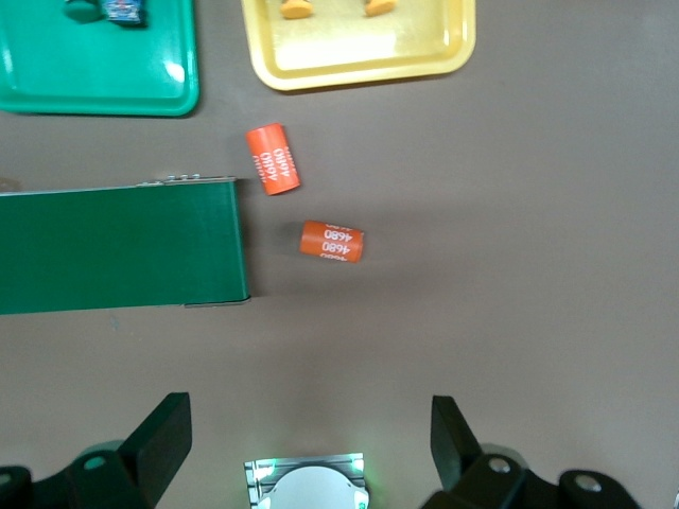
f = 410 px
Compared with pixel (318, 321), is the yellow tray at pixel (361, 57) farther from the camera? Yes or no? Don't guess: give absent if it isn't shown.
no
